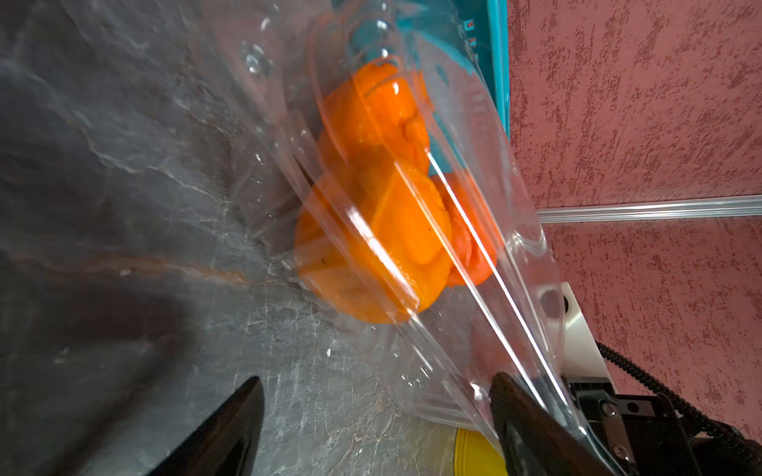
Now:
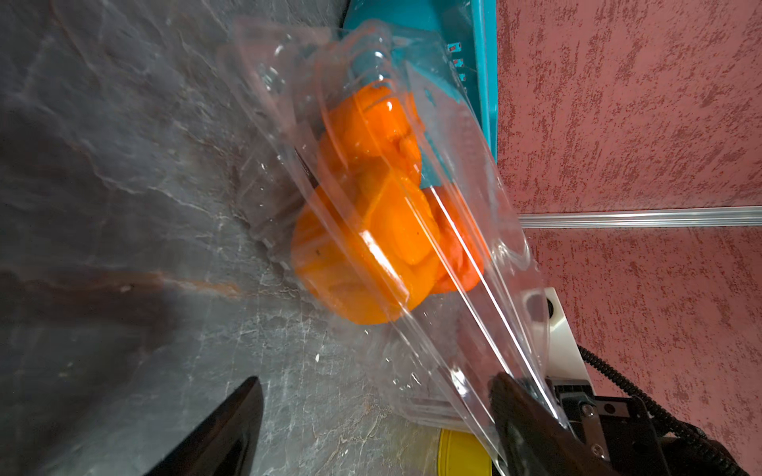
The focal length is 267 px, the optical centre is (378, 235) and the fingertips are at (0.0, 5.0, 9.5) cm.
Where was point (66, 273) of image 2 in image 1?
[62, 254]
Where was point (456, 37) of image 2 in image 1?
[469, 9]
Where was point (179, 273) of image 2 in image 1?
[183, 259]
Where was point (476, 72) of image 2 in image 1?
[490, 49]
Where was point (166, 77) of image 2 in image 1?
[166, 52]
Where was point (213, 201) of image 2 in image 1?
[217, 185]
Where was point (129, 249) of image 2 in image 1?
[128, 231]
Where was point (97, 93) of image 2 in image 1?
[91, 64]
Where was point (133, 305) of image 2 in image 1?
[134, 290]
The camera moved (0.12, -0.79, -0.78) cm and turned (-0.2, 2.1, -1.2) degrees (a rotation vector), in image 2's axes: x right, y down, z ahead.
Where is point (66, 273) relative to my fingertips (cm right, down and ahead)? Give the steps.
Match in image 1: (62, 254)
Lens distortion: small
With the camera's turn undone = (62, 254) rotated by (0.2, -2.1, 1.2) degrees = (37, 247)
Parallax in x = 37 - 66 = -29 px
Pixels from centre = 37 - 378 = -341 px
Depth = (focal length × move right - pixels from centre × move ahead) / parallax = (267 × 0.12 - (-341) × (-0.78)) / (-29) = (32.04 - 265.98) / (-29) = -233.94 / (-29) = 8.1 cm
Right of the camera = (x - centre x) × depth / focal length = (66 - 378) × 8.1 / 267 = -9.5 cm
Down from the camera = (y - centre y) × depth / focal length = (273 - 235) × 8.1 / 267 = 1.2 cm
From the fingertips = (right, down, depth) - fingertips = (-9.5, 1.2, 8.1) - (0.0, 5.0, 9.5) = (-9.5, -3.8, -1.4) cm
Would closing now pinch that exact spot? no
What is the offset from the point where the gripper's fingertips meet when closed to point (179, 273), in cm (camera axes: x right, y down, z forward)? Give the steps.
Match in image 1: (183, 259)
Lens distortion: small
With the camera's turn undone = (183, 259) rotated by (0.2, -2.1, 1.2) degrees = (167, 254)
Parallax in y = 254 - 273 = -19 px
Pixels from centre = 254 - 235 = 19 px
Depth = (focal length × move down - pixels from centre × move ahead) / parallax = (267 × (-0.79) - 19 × (-0.78)) / (-19) = (-210.93 - (-14.82)) / (-19) = -196.11 / (-19) = 10.3 cm
Right of the camera = (x - centre x) × depth / focal length = (179 - 378) × 10.3 / 267 = -7.7 cm
Down from the camera = (y - centre y) × depth / focal length = (273 - 235) × 10.3 / 267 = 1.5 cm
From the fingertips = (right, down, depth) - fingertips = (-7.7, 1.5, 10.3) - (0.0, 5.0, 9.5) = (-7.7, -3.5, 0.8) cm
Would closing now pinch that exact spot? no
